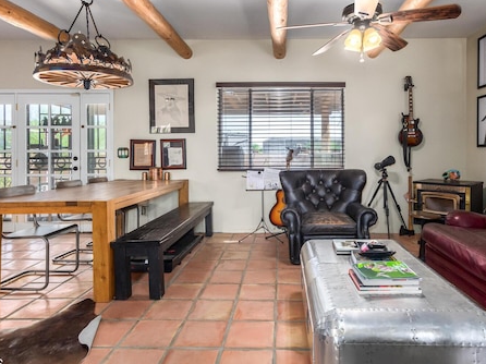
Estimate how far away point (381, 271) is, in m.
1.55
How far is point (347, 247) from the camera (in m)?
2.13
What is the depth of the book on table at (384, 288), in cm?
146.2
